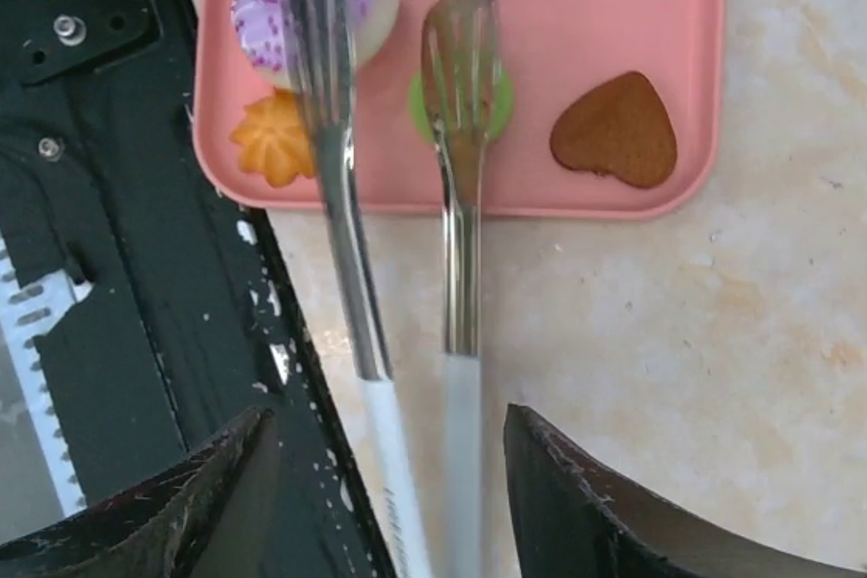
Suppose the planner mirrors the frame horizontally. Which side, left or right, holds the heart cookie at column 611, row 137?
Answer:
left
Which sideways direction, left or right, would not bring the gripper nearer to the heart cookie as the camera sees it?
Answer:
left
